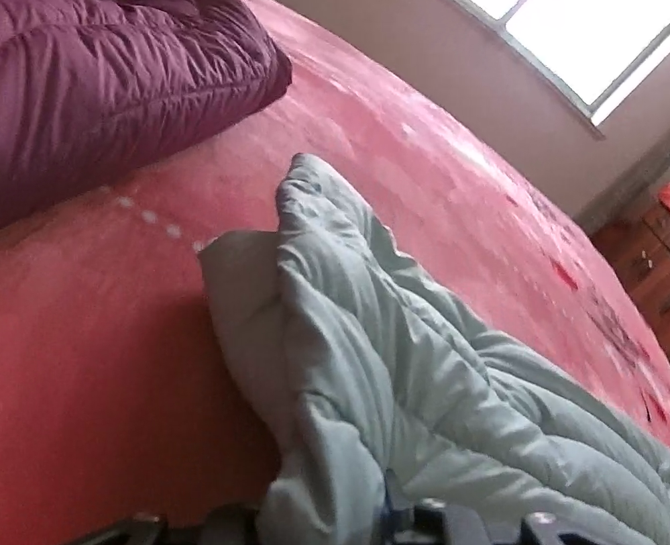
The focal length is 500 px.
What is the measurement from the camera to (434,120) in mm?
1040

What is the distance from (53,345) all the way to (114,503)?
6.7 cm

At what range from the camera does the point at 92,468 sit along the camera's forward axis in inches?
5.65

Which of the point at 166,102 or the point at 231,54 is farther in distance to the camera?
the point at 231,54

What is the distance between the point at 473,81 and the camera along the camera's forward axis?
6.837 ft

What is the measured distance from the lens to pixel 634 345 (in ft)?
2.423

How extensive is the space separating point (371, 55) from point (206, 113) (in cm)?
201.3

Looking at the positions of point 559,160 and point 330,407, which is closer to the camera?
point 330,407

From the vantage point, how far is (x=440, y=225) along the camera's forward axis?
50.6cm

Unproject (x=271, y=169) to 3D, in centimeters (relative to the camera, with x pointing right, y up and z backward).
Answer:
(-4.9, 8.1, -38.3)

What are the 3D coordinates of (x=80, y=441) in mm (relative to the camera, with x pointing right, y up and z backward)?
(-88, -54, -148)

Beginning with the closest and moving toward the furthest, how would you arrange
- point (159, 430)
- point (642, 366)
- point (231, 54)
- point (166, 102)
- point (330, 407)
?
point (330, 407) → point (159, 430) → point (166, 102) → point (231, 54) → point (642, 366)

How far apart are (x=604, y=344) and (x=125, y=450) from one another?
2.050 feet

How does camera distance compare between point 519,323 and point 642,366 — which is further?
point 642,366

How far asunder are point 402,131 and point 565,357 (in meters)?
0.399

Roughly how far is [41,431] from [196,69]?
21.1cm

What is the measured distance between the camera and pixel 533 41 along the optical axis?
2.031m

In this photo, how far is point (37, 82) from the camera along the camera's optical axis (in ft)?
0.520

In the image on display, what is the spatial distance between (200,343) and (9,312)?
0.087 meters

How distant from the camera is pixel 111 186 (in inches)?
10.38

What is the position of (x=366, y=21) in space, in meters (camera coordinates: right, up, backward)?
(0.128, 1.117, -2.013)

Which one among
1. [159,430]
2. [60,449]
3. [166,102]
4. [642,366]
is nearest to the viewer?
[60,449]

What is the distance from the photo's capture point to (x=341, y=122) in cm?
56.3
